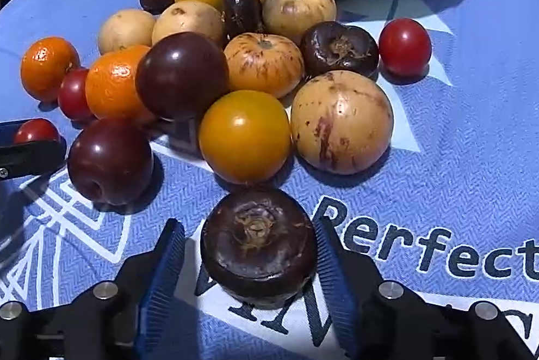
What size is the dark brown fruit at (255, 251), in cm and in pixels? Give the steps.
Real size ~ 3.9 cm
Edge pixels: (222, 288), (298, 204)
Size in the image = sqrt((298 - 222)**2 + (288 - 204)**2) = 113 px
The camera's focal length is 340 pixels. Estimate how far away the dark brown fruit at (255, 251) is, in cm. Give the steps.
Distance = focal length * real size / size in the image = 340 * 3.9 / 113 = 11.7 cm
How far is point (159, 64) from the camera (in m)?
0.129
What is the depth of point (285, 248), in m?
0.106
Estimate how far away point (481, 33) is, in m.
0.180
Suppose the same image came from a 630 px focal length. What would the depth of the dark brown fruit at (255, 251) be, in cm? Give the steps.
Distance = focal length * real size / size in the image = 630 * 3.9 / 113 = 21.7 cm
